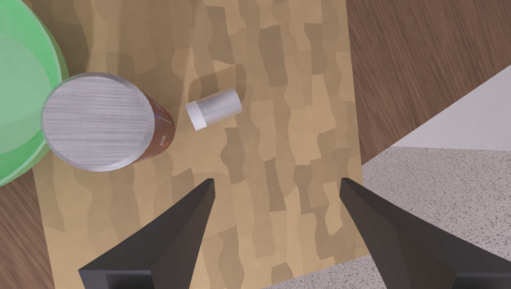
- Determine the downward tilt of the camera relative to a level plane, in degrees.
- 76 deg
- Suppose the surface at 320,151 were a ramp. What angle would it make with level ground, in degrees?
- 0 deg
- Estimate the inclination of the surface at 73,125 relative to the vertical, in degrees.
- 90 deg
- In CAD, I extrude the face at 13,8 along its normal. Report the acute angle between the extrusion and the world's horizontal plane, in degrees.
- 35 deg
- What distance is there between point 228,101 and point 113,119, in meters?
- 0.13 m
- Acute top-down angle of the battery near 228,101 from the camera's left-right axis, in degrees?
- 23 deg
